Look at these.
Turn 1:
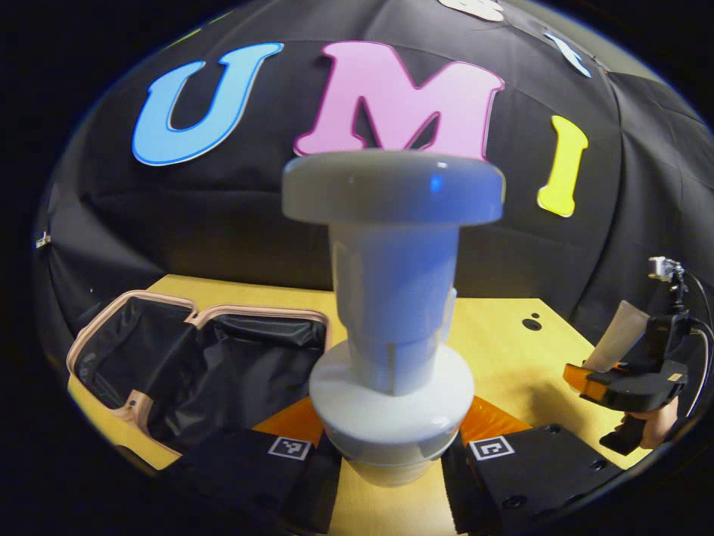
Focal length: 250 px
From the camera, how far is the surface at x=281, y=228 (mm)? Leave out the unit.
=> 446
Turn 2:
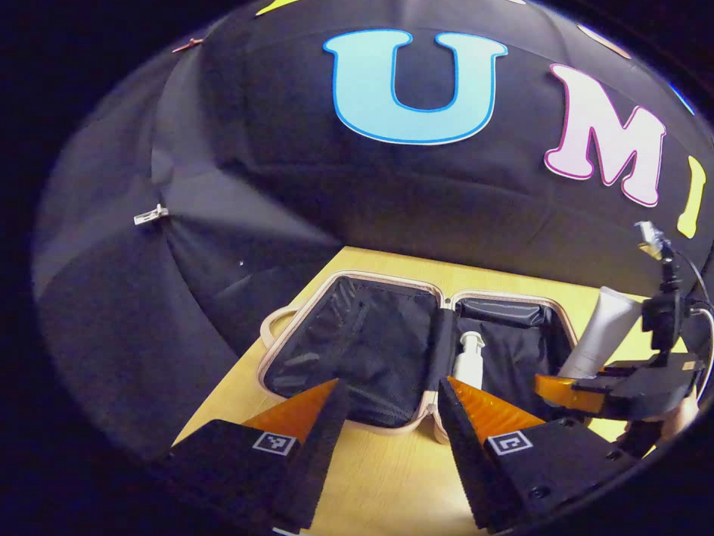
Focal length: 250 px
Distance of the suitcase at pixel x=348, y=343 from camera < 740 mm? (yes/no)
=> Yes
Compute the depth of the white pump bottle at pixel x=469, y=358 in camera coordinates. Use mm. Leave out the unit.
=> 306
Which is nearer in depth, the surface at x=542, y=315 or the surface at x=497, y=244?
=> surface at x=542, y=315
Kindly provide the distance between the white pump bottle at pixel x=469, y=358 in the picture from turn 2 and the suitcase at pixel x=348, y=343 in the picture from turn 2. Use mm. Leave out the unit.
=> 180
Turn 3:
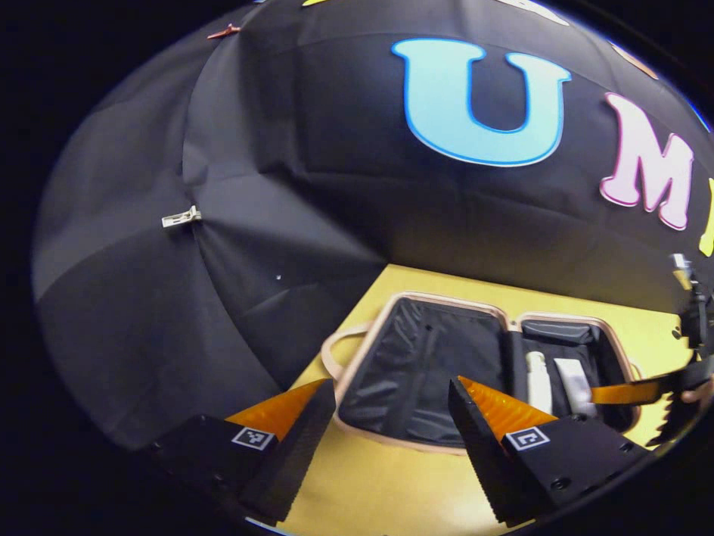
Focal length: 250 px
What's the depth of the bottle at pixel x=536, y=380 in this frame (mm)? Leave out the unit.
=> 252
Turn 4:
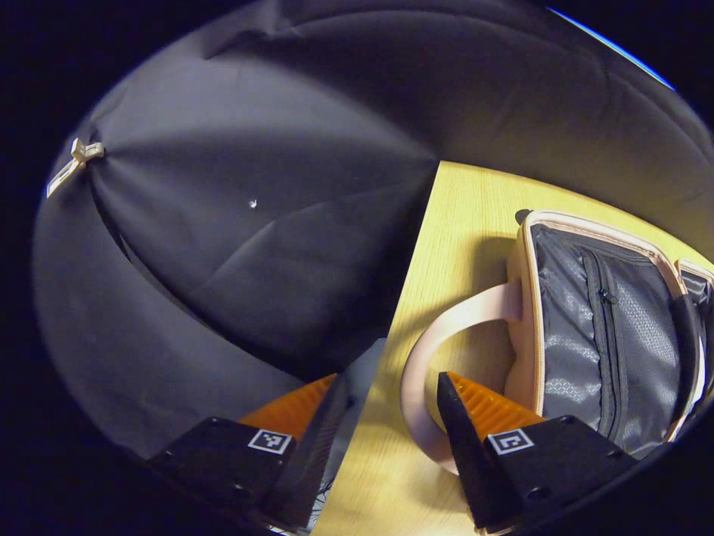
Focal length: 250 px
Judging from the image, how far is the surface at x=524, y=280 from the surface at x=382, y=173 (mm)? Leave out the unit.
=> 261
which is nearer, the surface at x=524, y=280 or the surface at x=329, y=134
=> surface at x=524, y=280
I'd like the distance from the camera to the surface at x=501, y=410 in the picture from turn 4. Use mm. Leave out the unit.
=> 80
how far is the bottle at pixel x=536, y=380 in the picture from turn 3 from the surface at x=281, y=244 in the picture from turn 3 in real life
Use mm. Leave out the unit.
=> 591
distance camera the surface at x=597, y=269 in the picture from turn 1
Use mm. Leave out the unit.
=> 531
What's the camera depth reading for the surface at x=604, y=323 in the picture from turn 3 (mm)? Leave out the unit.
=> 273
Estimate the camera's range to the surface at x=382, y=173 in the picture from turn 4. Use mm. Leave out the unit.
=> 327
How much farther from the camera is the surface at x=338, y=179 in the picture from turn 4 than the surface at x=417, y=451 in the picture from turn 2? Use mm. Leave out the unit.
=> 107
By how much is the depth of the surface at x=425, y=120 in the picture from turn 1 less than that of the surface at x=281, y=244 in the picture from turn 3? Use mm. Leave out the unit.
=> 227
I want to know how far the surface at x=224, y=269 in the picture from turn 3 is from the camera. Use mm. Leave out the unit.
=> 483
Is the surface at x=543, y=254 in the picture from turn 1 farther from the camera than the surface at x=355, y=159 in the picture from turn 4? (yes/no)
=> Yes
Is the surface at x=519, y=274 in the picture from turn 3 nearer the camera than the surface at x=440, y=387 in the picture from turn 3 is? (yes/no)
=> No
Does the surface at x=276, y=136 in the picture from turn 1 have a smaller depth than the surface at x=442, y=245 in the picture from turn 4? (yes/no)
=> No
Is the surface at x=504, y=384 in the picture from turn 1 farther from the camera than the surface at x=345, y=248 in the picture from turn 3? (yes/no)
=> No
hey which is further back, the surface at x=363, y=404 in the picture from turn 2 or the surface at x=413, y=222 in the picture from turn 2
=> surface at x=413, y=222 in the picture from turn 2
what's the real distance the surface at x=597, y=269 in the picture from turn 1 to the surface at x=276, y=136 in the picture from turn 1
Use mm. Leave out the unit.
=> 1005
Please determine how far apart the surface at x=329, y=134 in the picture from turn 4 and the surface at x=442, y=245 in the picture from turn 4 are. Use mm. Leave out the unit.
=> 205
